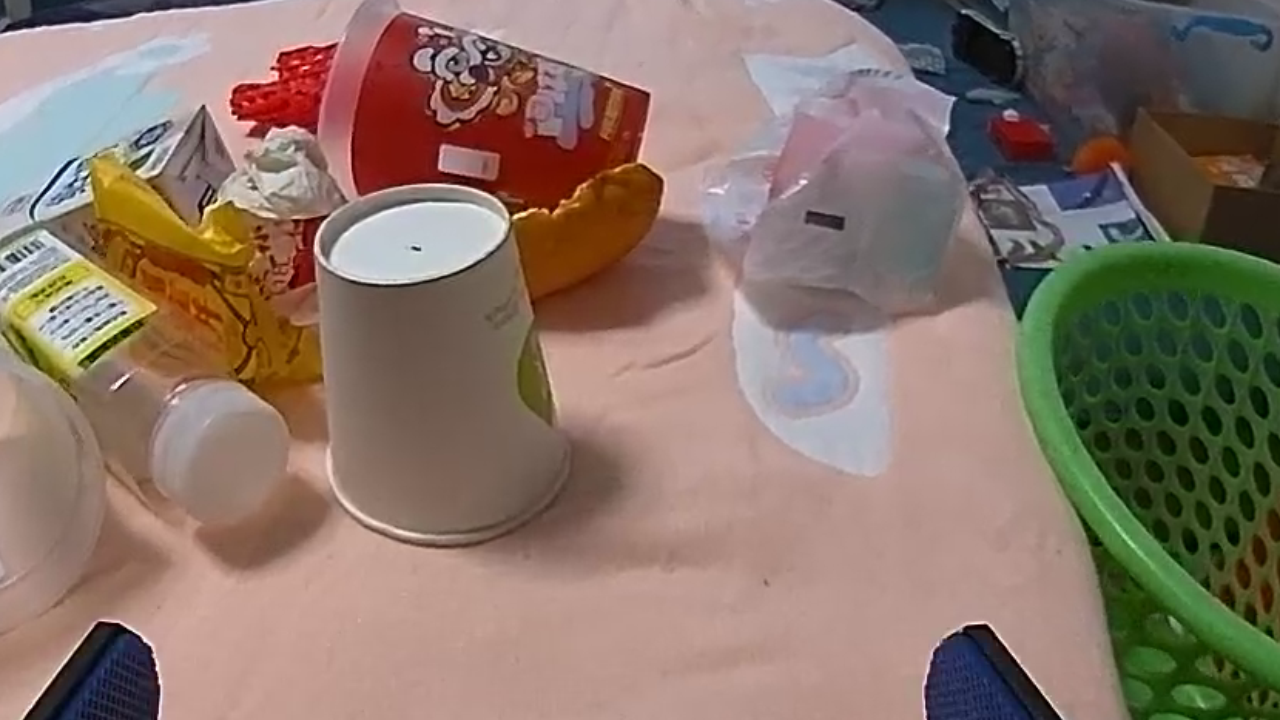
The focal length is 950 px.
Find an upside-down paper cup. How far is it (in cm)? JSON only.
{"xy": [441, 373], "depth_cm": 24.2}
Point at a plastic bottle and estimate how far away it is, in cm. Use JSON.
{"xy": [133, 356], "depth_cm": 26.6}
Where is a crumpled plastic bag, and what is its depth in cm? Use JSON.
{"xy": [859, 202], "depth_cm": 32.3}
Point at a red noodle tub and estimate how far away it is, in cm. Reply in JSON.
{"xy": [488, 110], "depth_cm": 33.6}
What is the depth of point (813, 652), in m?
0.23
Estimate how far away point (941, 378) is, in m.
0.32
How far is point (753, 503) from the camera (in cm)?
27.6
